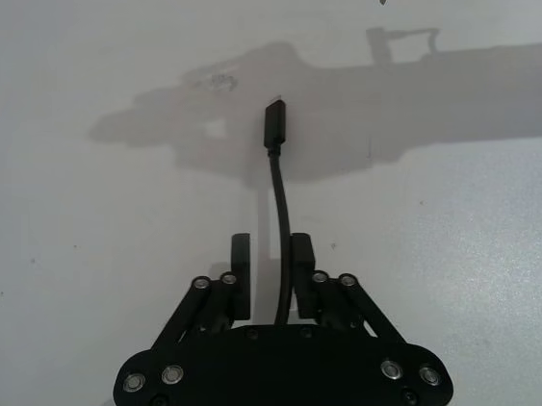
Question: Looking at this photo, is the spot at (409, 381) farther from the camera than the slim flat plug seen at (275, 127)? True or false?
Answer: False

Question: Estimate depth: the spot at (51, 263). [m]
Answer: Approximately 0.162 m

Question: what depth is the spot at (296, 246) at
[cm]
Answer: Approximately 16.2 cm

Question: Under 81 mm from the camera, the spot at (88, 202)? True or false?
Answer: False

